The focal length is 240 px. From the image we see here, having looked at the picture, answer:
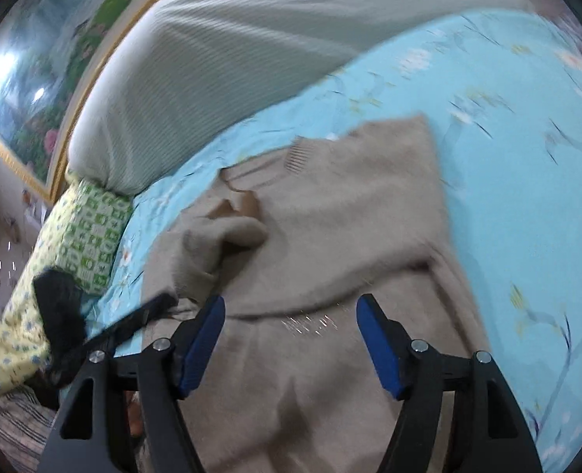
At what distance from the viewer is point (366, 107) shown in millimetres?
285

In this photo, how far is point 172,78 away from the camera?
14.12 inches

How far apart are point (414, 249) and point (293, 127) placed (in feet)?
0.97

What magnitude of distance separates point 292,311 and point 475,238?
0.542 ft

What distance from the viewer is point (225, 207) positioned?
286 millimetres

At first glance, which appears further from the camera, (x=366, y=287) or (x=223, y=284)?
(x=223, y=284)

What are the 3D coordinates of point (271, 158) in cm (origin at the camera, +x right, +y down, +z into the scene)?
(-2.9, -11.7, 34.6)

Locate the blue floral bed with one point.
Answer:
(526, 142)

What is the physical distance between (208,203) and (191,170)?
0.15 meters

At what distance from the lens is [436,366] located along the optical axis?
6.1cm

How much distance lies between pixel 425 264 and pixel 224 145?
414mm

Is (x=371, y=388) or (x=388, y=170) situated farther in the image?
(x=388, y=170)

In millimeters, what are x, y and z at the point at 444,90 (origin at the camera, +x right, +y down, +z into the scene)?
(192, -182, 211)

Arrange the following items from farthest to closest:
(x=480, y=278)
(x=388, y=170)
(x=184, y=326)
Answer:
(x=388, y=170)
(x=480, y=278)
(x=184, y=326)

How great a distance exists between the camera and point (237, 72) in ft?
1.21

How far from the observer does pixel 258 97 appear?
0.41 m

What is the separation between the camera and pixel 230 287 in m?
0.25

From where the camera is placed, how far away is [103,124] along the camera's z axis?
0.41 meters
